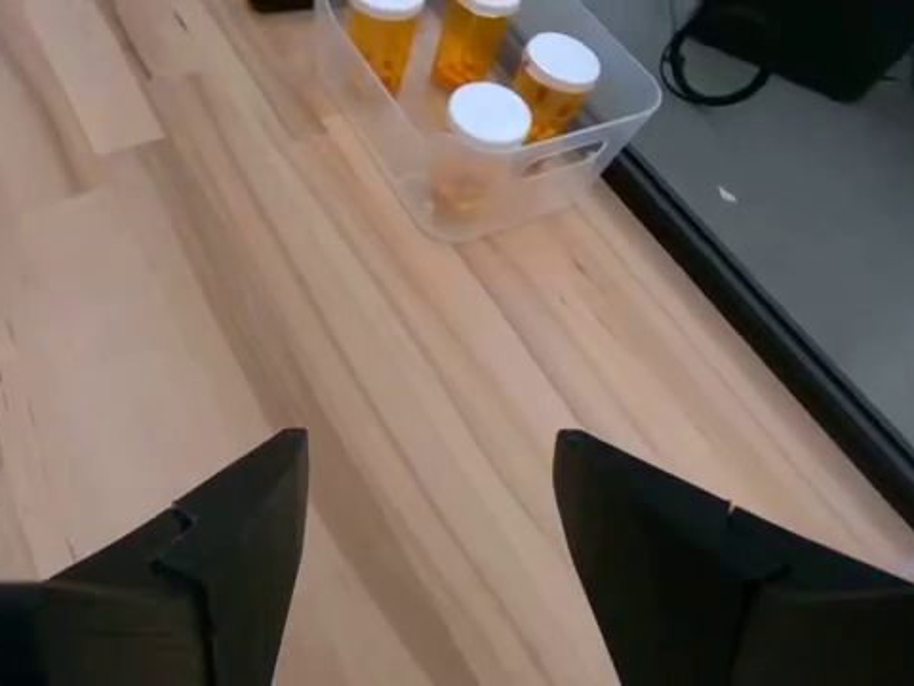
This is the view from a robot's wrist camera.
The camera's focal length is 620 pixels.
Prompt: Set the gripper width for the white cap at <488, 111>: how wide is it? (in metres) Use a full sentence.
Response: To fit around the white cap at <488, 111>, the fingers should spread 0.044 metres.

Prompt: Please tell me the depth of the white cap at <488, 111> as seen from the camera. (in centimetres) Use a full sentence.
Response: The estimated depth of the white cap at <488, 111> from the camera is 32.1 centimetres.

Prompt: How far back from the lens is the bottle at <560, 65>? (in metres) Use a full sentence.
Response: From the viewpoint of this photo, the bottle at <560, 65> is 0.356 metres away.

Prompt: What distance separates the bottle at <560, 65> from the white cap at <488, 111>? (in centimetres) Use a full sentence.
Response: A string stretched from the bottle at <560, 65> to the white cap at <488, 111> would measure 7.2 centimetres.

